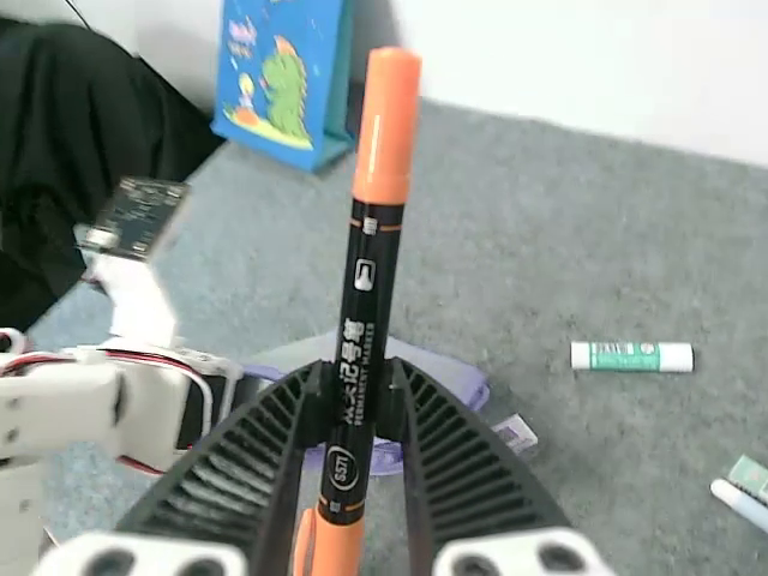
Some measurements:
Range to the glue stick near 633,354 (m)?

0.412 meters.

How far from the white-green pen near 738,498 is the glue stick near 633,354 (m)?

0.115 meters.

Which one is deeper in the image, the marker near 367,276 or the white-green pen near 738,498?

The white-green pen.

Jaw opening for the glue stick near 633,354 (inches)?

0.9 inches.

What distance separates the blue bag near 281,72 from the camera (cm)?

65.1 centimeters.

